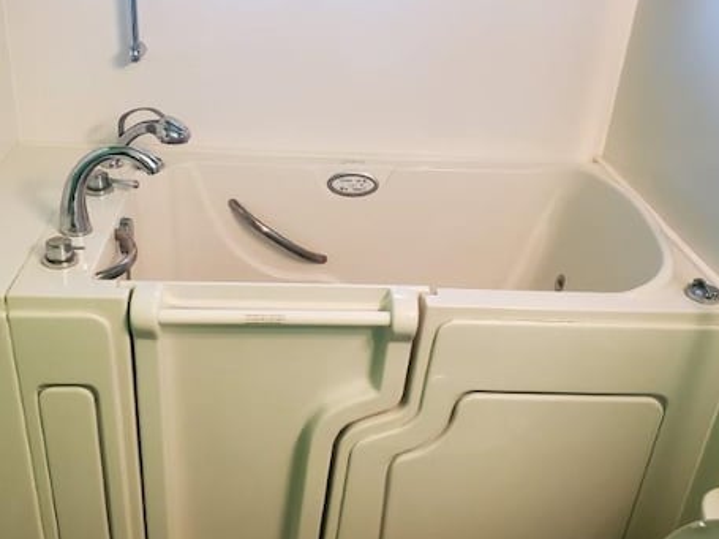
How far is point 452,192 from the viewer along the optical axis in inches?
74.3

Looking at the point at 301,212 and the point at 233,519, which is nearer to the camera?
the point at 233,519

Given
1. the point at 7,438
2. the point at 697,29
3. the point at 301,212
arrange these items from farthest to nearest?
1. the point at 301,212
2. the point at 697,29
3. the point at 7,438

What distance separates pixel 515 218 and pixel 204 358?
3.25 feet

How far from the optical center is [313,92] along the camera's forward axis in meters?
1.82

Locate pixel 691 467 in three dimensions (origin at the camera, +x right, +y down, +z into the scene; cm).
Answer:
(60, 36, 138)

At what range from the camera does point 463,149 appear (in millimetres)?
1924

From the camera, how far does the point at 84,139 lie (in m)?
1.81

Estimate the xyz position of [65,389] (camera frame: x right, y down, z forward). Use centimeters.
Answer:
(-47, 19, 118)

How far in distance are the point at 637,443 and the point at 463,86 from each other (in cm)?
93

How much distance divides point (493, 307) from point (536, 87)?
838mm

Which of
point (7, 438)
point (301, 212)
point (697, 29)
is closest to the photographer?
point (7, 438)

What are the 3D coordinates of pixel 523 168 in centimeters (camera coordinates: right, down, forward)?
(40, -25, 189)

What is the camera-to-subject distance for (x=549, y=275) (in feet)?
6.28

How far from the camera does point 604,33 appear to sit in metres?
1.82

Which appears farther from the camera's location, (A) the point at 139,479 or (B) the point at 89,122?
(B) the point at 89,122

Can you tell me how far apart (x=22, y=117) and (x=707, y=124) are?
149cm

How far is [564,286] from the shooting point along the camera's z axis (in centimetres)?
184

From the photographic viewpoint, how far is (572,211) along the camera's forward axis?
188cm

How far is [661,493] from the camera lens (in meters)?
1.40

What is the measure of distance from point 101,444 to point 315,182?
845 millimetres

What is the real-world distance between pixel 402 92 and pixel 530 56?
0.31 m

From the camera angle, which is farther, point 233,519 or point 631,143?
point 631,143
